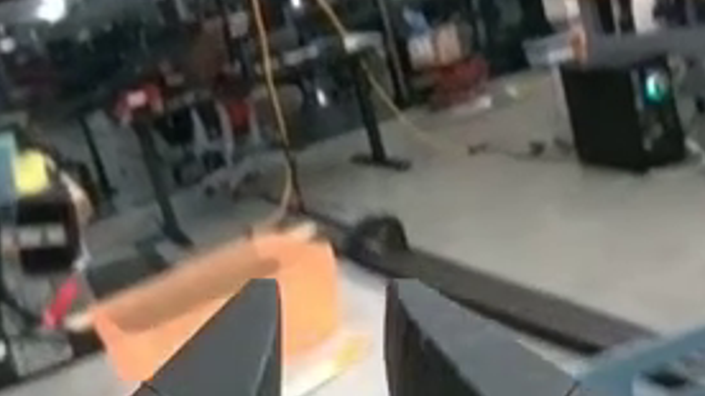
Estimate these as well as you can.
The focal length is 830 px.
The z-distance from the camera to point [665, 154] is 3.547 m.
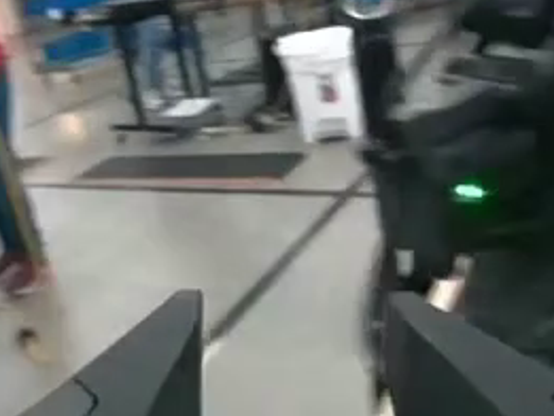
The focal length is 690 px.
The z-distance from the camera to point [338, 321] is 2.242 m.
